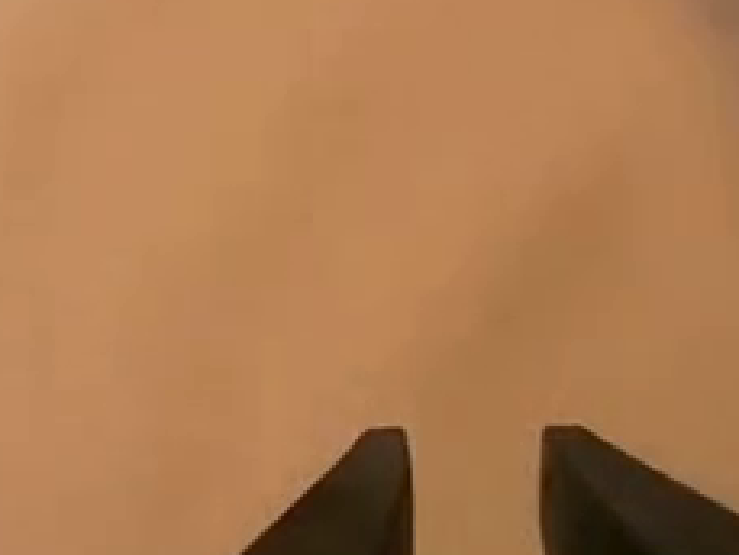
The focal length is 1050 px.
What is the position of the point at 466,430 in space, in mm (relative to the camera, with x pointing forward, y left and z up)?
(149, -14, -22)

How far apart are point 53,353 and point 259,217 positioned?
39mm

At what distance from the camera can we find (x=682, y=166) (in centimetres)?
15.3

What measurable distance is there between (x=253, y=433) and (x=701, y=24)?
0.300 ft

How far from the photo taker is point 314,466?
0.497ft

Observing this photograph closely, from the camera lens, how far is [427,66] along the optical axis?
0.165 metres

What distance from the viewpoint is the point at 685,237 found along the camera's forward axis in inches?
5.93

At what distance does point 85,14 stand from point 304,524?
0.406 ft

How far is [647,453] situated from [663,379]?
1.1 cm

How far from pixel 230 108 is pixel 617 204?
0.063 m

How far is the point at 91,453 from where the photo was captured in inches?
6.23

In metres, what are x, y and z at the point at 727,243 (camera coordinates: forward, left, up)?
(0.149, -0.051, 0.005)

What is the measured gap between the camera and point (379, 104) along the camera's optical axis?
0.165 meters

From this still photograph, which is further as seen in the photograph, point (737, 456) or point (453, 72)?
point (453, 72)

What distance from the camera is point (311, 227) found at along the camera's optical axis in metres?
0.161

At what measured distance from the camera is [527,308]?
0.152m

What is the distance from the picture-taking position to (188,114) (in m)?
0.171

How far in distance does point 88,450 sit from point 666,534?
0.338ft

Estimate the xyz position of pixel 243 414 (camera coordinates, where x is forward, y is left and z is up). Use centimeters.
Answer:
(15.6, 1.9, -2.1)

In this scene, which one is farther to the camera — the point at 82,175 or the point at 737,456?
the point at 82,175
